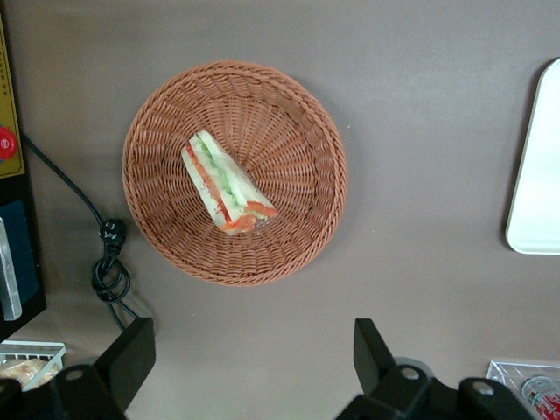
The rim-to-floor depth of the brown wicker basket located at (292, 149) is 44 mm.
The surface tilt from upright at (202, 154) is 48°.
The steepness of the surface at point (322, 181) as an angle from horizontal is 57°.
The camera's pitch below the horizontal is 74°.
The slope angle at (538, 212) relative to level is 1°.
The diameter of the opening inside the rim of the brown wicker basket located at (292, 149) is 274 mm.
